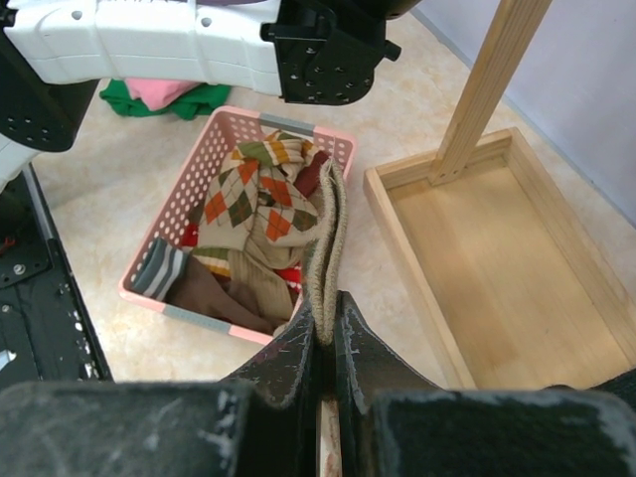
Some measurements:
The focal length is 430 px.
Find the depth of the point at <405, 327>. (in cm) Maybe 54.3 cm.
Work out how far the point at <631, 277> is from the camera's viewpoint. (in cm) 55.5 cm, roughly.
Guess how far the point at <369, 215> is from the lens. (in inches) The depth is 24.3 in.
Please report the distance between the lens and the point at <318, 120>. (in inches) Around 27.5 in.
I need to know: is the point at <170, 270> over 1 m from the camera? No.
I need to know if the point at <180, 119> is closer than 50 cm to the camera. No.
